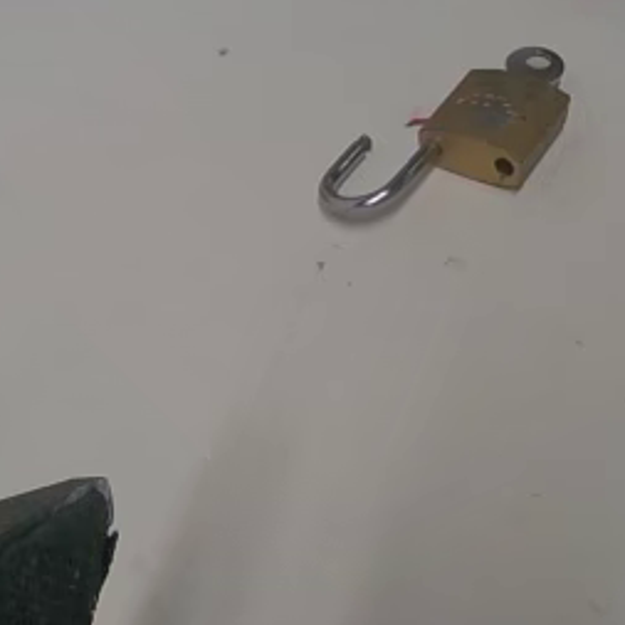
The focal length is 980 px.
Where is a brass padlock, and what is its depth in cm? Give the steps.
Pixel: (495, 127)
Endpoints: (342, 219), (562, 90)
Apparent size = sqrt((562 - 342)**2 + (219 - 90)**2) = 255 px
Physical size ~ 5.1 cm
Distance = focal length * physical size / apparent size = 980 * 5.1 / 255 = 19.6 cm
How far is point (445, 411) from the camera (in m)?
0.16
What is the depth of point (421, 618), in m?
0.14
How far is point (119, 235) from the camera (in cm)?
18.8
